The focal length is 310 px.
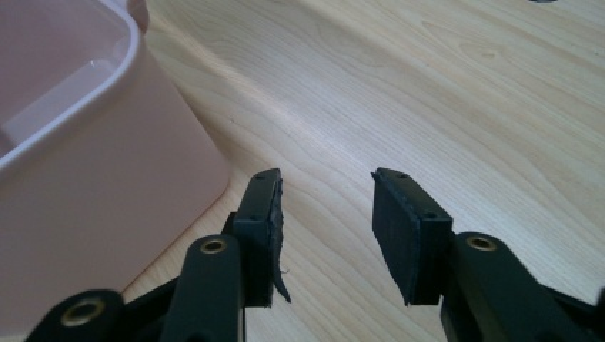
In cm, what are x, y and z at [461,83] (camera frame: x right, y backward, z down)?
(12.5, -24.1, -6.8)

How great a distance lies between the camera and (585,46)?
0.792 ft

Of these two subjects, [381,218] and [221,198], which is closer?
[381,218]

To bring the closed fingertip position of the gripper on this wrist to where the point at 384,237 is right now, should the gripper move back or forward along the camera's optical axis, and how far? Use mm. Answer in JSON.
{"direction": "back", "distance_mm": 18}

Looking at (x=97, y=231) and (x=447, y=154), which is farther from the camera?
(x=447, y=154)

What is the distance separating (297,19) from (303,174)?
0.161 meters

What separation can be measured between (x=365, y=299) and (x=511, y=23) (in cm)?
25.6

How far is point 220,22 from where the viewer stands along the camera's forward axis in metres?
0.304

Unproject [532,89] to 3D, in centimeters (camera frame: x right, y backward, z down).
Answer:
(17.3, -23.1, -6.1)

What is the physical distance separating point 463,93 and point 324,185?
0.130 meters

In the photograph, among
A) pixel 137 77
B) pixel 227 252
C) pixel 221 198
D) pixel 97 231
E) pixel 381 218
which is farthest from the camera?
pixel 221 198

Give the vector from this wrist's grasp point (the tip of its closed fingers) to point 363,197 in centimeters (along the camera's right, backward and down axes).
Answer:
(3.3, -10.0, 1.2)

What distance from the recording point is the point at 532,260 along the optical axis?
18.3 cm

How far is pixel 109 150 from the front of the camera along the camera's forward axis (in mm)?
129

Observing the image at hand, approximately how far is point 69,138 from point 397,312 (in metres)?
0.183

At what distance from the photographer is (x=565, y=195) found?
19.7 centimetres

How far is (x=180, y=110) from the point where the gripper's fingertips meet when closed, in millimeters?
89

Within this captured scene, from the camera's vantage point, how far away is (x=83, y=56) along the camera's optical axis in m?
0.290

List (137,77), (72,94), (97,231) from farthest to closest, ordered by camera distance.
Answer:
1. (72,94)
2. (97,231)
3. (137,77)

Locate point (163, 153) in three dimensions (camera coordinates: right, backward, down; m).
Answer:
(-0.070, -0.156, -0.009)

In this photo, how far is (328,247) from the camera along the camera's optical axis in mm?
201

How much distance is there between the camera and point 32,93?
0.911 feet

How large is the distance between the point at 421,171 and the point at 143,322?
19.4 centimetres

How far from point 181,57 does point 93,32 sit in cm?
7.9

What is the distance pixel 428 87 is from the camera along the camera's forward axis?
243 mm

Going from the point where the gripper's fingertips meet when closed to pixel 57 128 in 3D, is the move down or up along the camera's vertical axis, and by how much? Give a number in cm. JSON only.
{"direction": "up", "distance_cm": 2.1}

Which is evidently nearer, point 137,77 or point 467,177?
point 137,77
